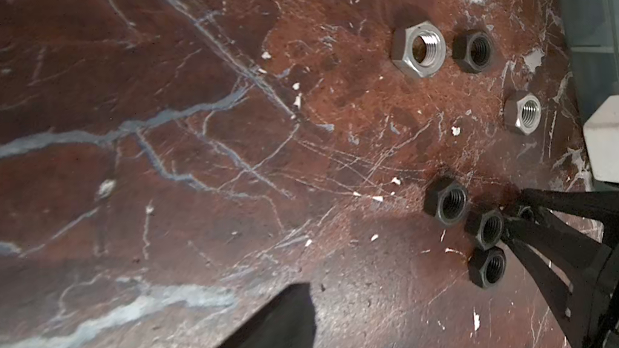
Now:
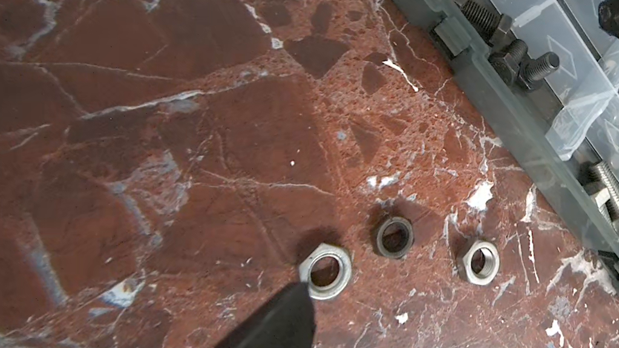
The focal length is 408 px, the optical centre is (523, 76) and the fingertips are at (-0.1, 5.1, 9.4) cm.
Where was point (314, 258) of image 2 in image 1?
[420, 31]
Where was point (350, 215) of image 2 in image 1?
[443, 12]
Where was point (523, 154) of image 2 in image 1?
[578, 38]
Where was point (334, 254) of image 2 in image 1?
[434, 37]
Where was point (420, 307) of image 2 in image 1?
[469, 129]
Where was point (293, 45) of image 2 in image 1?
out of view
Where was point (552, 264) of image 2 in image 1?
[561, 148]
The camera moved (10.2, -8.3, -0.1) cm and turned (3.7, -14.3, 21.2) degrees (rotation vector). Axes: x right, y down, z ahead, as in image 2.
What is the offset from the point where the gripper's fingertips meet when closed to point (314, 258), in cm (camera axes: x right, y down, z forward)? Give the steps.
Match in image 1: (420, 31)
Lens distortion: small
Without the rotation = (420, 31) rotated by (-3.7, 14.3, -21.2) degrees = (518, 79)
Disparity in x = 518 - 314 = 204 px
Pixels from centre = 518 - 523 = -5 px
Depth = (focal length × move right - pixels from centre × move ahead) / disparity = (408 × 10.2 - (-5) × (-0.1)) / 204 = (4161.6 - 0.5) / 204 = 4161.1 / 204 = 20.4 cm
Right of the camera ≈ -10.5 cm
Down from the camera ≈ 8.5 cm
From the fingertips = (right, down, depth) - fingertips = (-10.5, 8.5, 20.4) - (-0.1, 5.1, 9.4) = (-10.4, 3.4, 11.0) cm
Between the fingers? no
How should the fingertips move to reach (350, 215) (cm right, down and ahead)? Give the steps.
Match in image 1: (443, 12)
Lens distortion: small
Without the rotation = (443, 12) rotated by (-3.7, 14.3, -21.2) degrees = (531, 53)
Disparity in x = 531 - 350 = 181 px
Pixels from centre = 531 - 523 = 8 px
Depth = (focal length × move right - pixels from centre × move ahead) / disparity = (408 × 10.2 - 8 × (-0.1)) / 181 = (4161.6 - (-0.8)) / 181 = 4162.4 / 181 = 23.0 cm
Right of the camera ≈ -9.8 cm
Down from the camera ≈ 7.3 cm
From the fingertips = (right, down, depth) - fingertips = (-9.8, 7.3, 23.0) - (-0.1, 5.1, 9.4) = (-9.7, 2.2, 13.6) cm
Between the fingers? no
